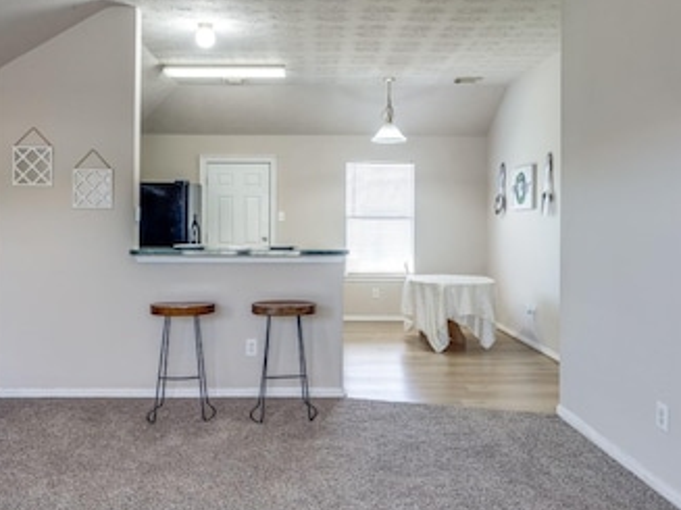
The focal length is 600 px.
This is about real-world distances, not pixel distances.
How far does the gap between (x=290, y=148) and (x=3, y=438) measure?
4.67m

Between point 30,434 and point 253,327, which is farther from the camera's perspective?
point 253,327

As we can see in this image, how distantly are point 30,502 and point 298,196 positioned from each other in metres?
5.03

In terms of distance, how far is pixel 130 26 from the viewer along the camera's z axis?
12.9 ft

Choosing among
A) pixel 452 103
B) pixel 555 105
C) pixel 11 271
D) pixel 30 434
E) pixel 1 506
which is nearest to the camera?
pixel 1 506

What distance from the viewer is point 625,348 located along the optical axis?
3.05 metres

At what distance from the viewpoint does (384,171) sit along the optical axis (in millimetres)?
7367

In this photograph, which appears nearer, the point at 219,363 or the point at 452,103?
the point at 219,363

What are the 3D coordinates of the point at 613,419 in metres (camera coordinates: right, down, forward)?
(1.39, 0.83, 3.18)

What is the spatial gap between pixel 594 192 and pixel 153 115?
499cm

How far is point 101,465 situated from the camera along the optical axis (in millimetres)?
3000

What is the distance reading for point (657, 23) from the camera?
2.69 meters

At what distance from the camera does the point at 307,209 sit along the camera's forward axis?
724 cm

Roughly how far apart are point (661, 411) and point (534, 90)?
373 centimetres

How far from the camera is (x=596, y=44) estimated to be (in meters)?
3.25

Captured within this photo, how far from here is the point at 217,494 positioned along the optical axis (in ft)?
8.88

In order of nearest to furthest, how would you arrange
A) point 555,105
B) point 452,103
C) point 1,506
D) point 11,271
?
point 1,506, point 11,271, point 555,105, point 452,103

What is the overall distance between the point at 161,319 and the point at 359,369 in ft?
5.61

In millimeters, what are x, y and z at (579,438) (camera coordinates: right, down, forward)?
(1316, 999, 3437)

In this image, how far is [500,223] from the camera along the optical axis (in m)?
6.83

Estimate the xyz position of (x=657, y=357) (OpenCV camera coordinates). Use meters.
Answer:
(1.42, 0.45, 2.78)

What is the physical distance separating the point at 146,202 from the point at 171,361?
111 cm
